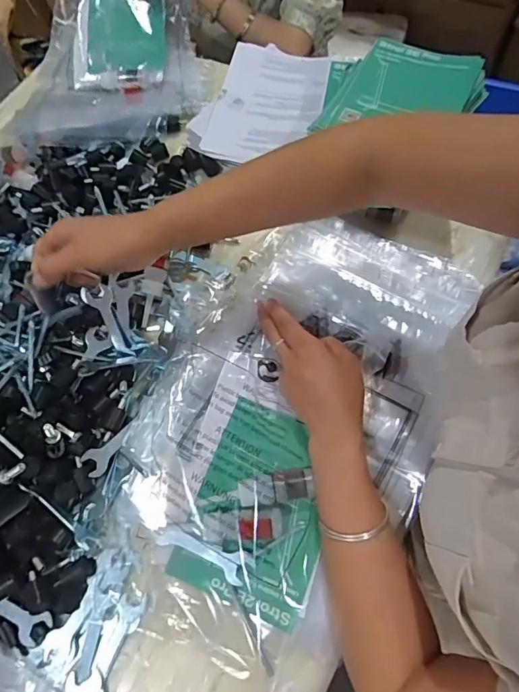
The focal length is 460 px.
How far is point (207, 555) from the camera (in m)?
0.41
